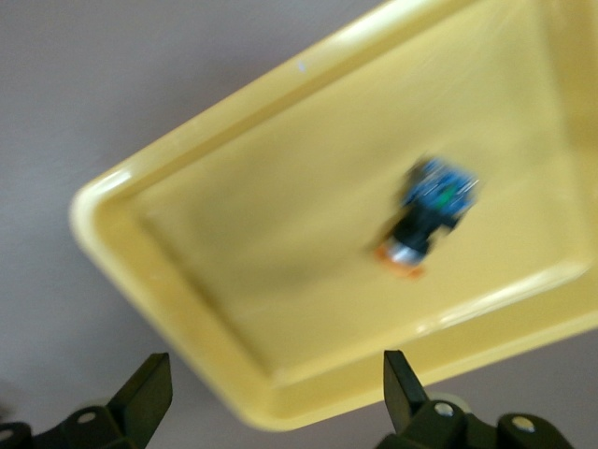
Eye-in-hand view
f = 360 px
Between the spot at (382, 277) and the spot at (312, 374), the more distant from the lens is the spot at (312, 374).
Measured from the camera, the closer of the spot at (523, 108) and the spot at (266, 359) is the spot at (523, 108).
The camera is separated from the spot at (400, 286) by 28.4 cm.
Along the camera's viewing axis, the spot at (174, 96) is 22.4 cm out.
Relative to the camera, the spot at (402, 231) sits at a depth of 23.9 cm.
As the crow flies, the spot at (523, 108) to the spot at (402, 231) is 10.6 cm.
